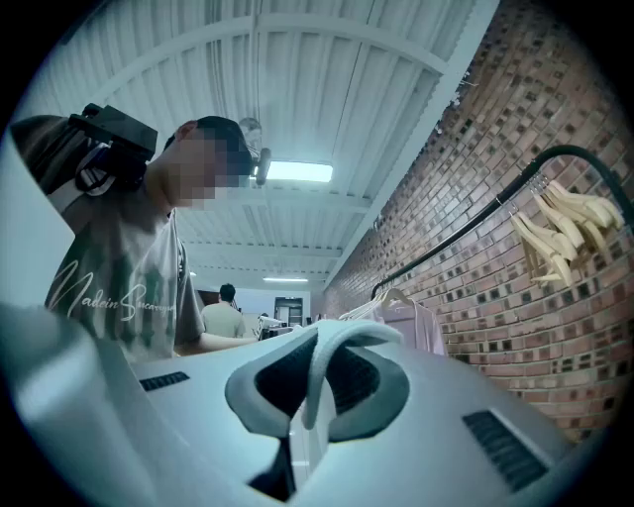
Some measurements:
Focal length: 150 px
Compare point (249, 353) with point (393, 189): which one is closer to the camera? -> point (249, 353)
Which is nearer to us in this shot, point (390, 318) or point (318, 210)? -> point (390, 318)
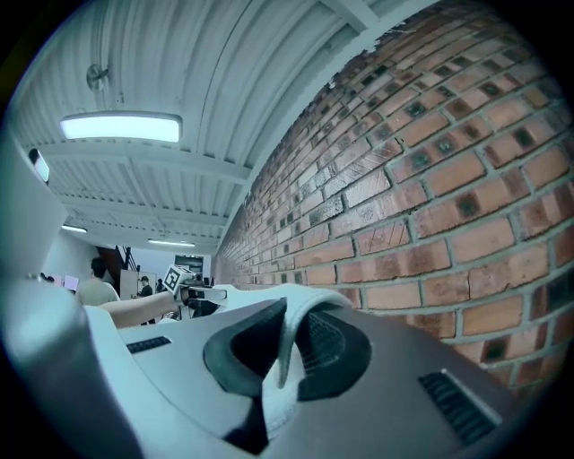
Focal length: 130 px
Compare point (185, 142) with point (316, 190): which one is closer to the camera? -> point (316, 190)
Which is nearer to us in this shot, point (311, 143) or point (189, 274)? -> point (189, 274)
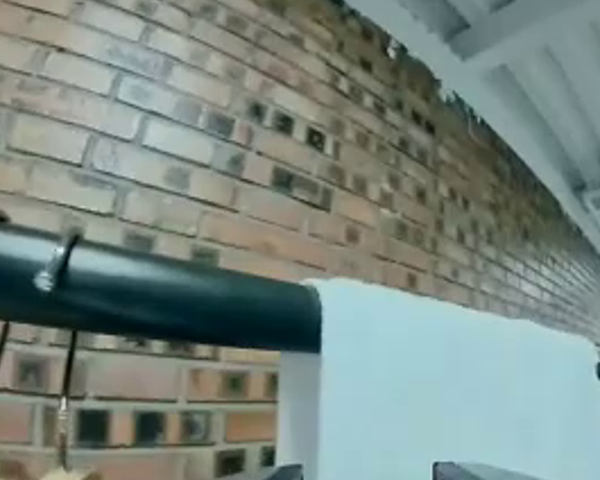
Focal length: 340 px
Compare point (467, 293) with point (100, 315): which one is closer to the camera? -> point (100, 315)
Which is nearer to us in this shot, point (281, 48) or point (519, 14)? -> point (281, 48)
